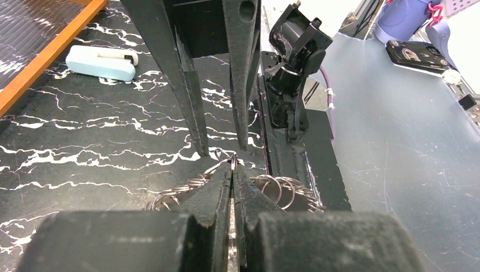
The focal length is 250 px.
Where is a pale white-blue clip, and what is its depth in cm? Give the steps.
Location: (110, 63)
Edge pixels: (99, 76), (103, 47)
Apparent span = √((103 - 99)² + (76 - 47)²) = 29 px
Real span ≈ 5.0 cm
Depth = focal length · real span / apparent span = 250 · 5.0 / 29 = 43.1 cm
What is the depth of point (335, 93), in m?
0.51
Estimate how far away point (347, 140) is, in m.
0.45
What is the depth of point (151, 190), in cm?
32.5
